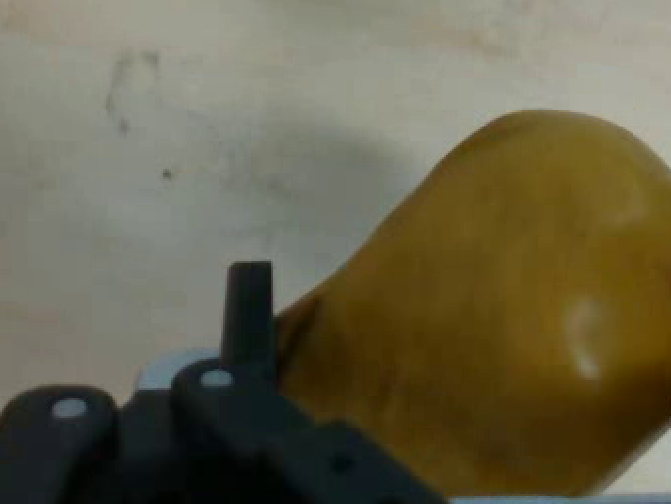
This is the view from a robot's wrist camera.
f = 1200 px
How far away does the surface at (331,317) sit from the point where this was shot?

It's 0.19m away.

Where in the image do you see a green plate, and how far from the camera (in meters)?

No green plate in view, so I can't say.

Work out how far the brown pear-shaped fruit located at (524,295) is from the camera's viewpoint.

Depth: 0.17m.

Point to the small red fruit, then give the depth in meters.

I can't tell, because I don't see any small red fruit.

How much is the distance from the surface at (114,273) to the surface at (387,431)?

Looks like 0.13m.

